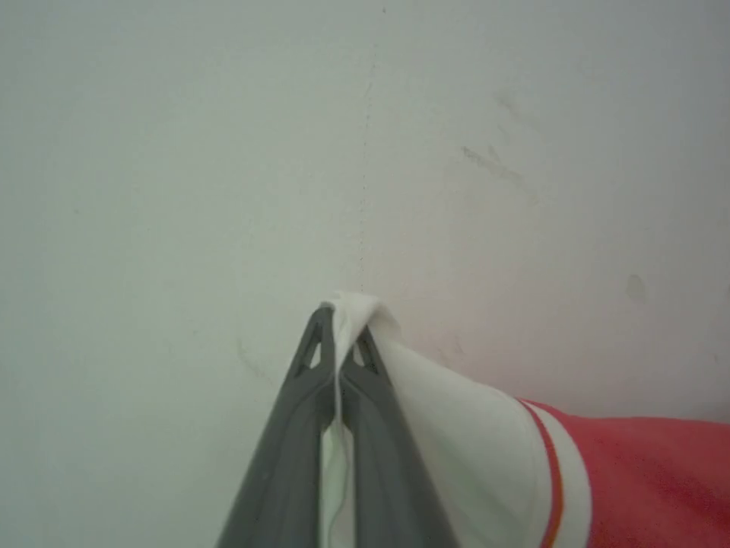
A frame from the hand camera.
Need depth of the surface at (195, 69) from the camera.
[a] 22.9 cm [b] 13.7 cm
b
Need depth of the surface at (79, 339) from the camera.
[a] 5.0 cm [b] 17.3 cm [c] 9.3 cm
b
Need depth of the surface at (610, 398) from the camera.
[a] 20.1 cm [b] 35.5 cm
a
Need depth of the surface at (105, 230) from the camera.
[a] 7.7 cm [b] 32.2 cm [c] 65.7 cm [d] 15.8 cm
d
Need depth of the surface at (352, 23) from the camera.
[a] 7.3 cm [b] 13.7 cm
b
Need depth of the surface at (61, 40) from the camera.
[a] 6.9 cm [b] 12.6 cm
b
